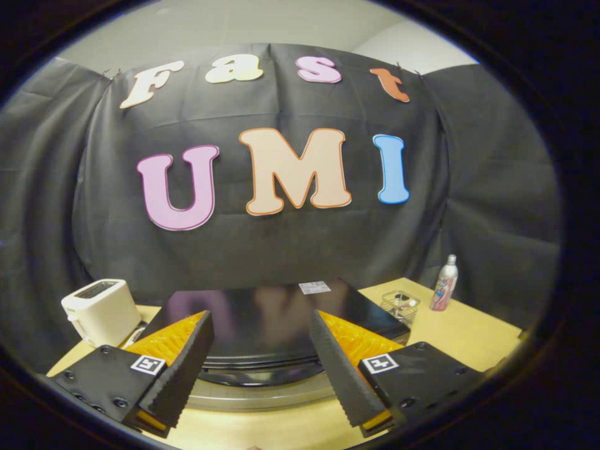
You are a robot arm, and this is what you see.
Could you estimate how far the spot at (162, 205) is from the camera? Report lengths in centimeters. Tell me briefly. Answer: The spot at (162, 205) sits 54.4 centimeters from the camera.
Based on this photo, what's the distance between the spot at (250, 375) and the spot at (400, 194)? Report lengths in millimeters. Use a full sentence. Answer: The segment joining the spot at (250, 375) and the spot at (400, 194) has a length of 816 millimeters.
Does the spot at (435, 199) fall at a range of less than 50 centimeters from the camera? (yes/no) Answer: no
